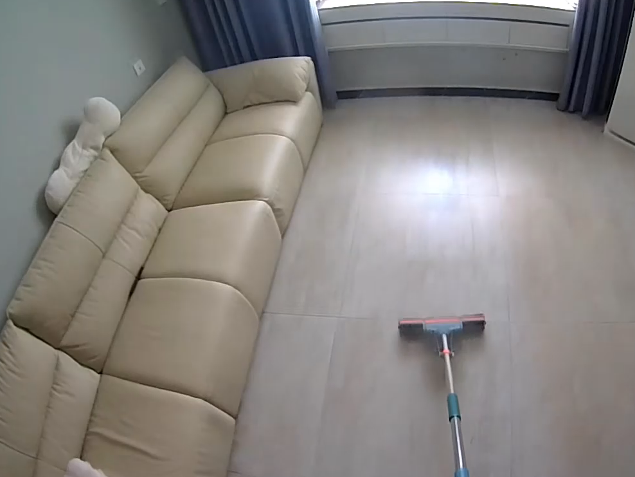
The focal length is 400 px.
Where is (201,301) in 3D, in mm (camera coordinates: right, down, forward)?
(-501, 259, 1623)

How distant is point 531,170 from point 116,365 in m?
2.46

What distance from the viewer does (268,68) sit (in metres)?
2.39

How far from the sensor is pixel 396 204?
2.27 meters

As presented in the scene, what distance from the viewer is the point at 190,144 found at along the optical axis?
2.30 metres

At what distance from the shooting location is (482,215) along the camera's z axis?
203.9 cm

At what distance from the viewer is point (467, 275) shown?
1.85 m

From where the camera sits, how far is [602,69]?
7.034 ft

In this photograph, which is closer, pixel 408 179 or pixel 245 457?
pixel 245 457

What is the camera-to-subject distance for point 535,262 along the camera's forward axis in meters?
1.72

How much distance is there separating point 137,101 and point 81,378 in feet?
4.88

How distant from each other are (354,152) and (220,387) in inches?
67.65

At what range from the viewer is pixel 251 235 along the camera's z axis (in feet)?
6.15

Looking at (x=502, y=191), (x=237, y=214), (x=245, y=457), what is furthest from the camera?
(x=502, y=191)

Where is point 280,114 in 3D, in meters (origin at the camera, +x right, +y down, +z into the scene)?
(-0.253, -0.778, 2.407)

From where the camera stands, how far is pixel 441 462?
131.2 cm

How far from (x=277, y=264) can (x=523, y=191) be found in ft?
4.71

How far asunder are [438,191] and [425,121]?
0.65m

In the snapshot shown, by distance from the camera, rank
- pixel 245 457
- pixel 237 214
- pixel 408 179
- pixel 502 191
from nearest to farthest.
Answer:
pixel 245 457 → pixel 237 214 → pixel 502 191 → pixel 408 179

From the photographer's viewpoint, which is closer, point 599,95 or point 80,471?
point 80,471

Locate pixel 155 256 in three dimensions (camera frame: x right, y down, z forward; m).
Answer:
(-0.853, 0.080, 1.955)

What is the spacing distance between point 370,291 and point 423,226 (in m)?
0.48
